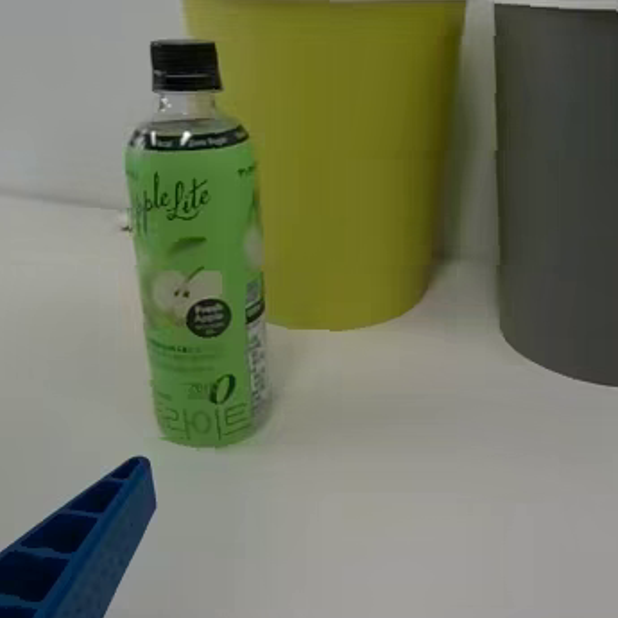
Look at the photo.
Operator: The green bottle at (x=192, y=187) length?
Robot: 20 cm.
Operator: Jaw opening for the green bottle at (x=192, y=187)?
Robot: 6 cm.
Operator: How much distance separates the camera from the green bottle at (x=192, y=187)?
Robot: 32 cm.
